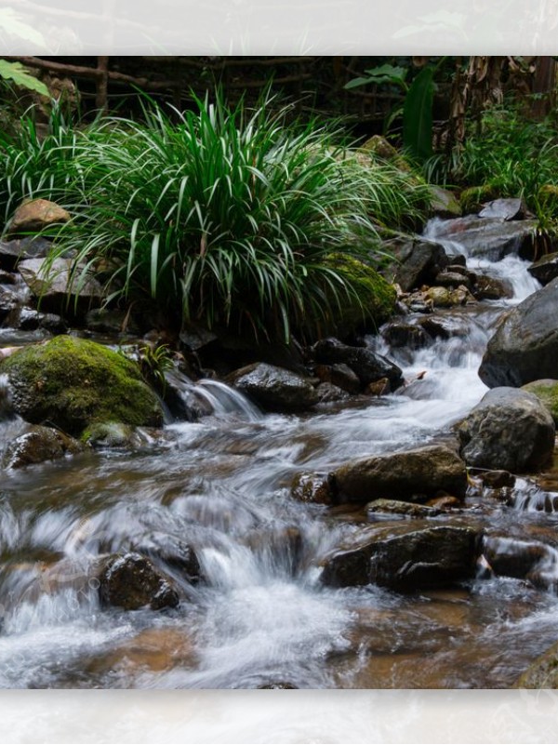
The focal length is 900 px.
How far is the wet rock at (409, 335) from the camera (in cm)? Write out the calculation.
Opposite edges: (380, 334), (430, 336)
True size ≈ 27.6 cm
Size in pixels = sqrt((430 - 380)^2 + (336 - 334)^2) = 50 px
Depth = focal length * true size / size in pixels = 900 * 27.6 / 50 = 496.8 cm
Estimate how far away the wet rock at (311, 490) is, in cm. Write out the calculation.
Opposite edges: (290, 490), (330, 490)
True size ≈ 14.1 cm
Size in pixels = 330 - 290 = 40 px
Depth = focal length * true size / size in pixels = 900 * 14.1 / 40 = 317.2 cm
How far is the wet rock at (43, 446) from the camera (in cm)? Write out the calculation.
Opposite edges: (3, 462), (82, 443)
True size ≈ 31.0 cm
Size in pixels = sqrt((82 - 3)^2 + (462 - 443)^2) = 81 px
Depth = focal length * true size / size in pixels = 900 * 31.0 / 81 = 344.4 cm
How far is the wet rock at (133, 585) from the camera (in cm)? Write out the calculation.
Opposite edges: (97, 590), (179, 591)
True size ≈ 22.5 cm
Size in pixels = sqrt((179 - 97)^2 + (591 - 590)^2) = 82 px
Depth = focal length * true size / size in pixels = 900 * 22.5 / 82 = 247.0 cm
